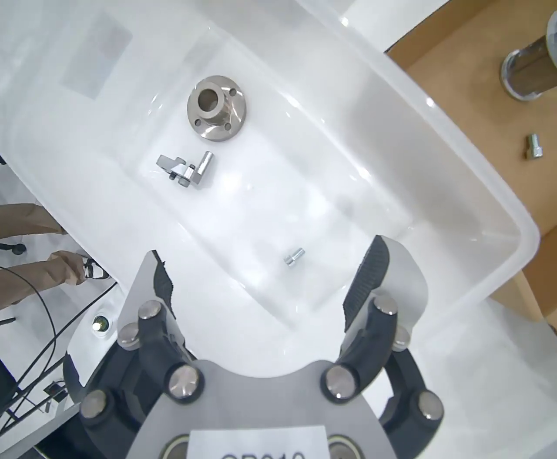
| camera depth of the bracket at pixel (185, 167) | 7.9in |
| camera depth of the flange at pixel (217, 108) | 7.4in |
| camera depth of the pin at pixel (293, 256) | 8.6in |
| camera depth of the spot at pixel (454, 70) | 6.6in |
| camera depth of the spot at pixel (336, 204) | 8.1in |
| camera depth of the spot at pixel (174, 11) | 6.5in |
